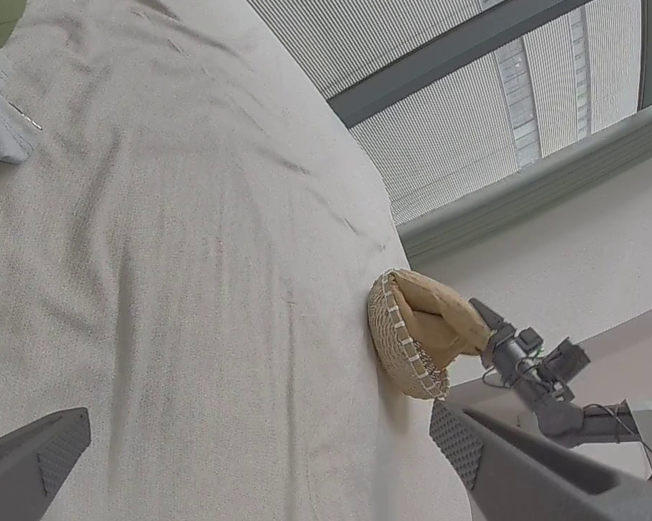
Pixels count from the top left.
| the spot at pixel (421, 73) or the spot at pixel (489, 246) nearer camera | The spot at pixel (421, 73). |
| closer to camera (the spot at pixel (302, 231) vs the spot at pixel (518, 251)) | The spot at pixel (302, 231). |
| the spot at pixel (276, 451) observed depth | 0.35 metres. |
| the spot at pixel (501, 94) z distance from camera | 1.50 metres. |
